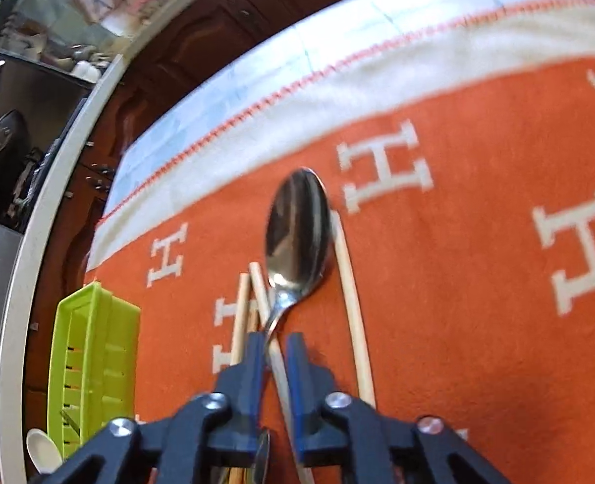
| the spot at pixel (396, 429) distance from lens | 2.8 in. |
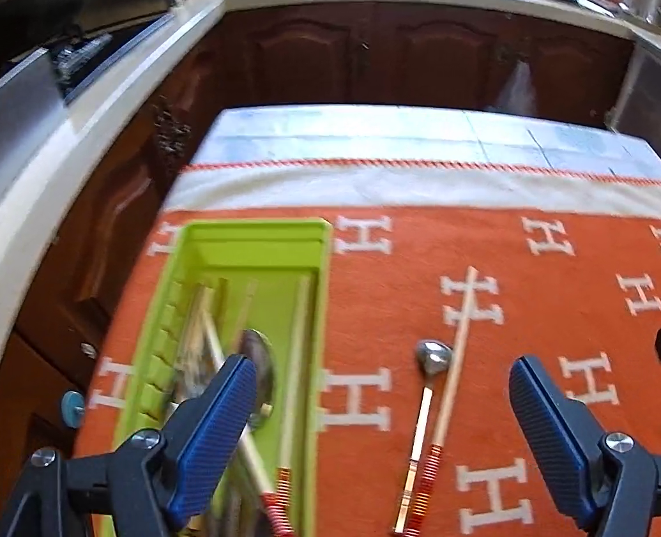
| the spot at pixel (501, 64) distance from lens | 32.8 in. |
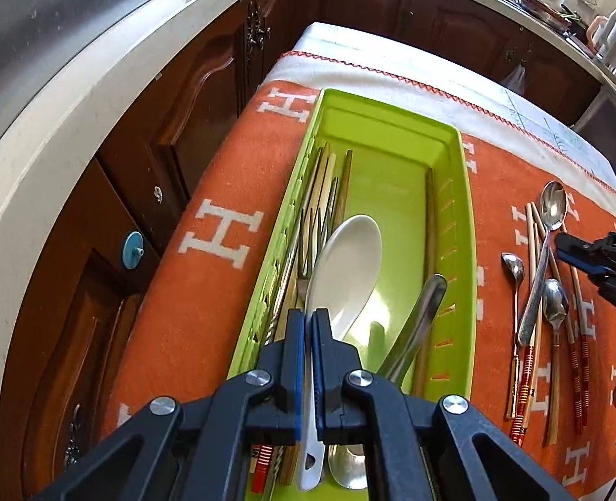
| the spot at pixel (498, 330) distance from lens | 7.5 in. |
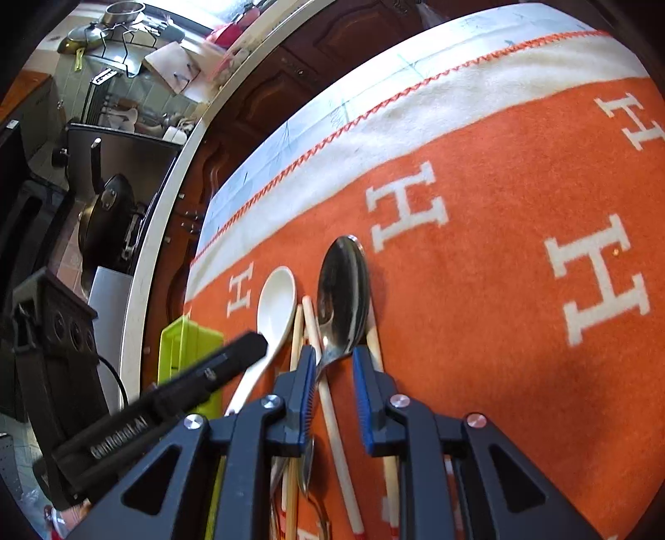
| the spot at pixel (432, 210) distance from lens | 4.7 in. |
